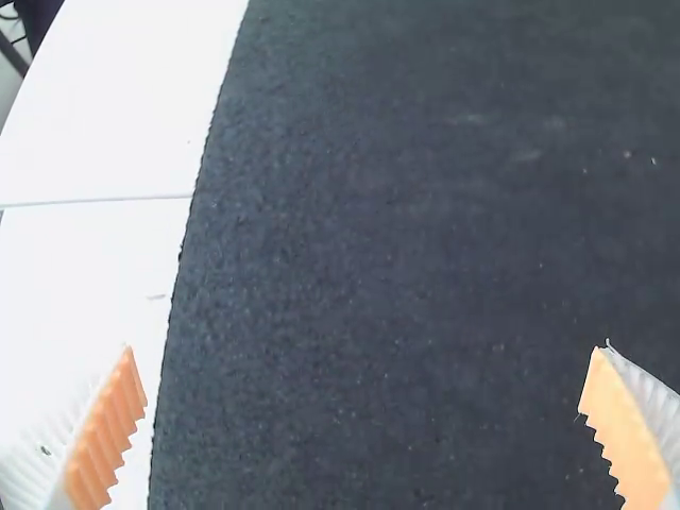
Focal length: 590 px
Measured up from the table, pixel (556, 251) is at 1.7 centimetres.
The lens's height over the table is 33.2 centimetres.
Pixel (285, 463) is 1.6 centimetres above the table.
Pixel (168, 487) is 1.6 centimetres above the table.
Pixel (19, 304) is 0.0 centimetres above the table.
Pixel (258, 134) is 1.8 centimetres above the table.
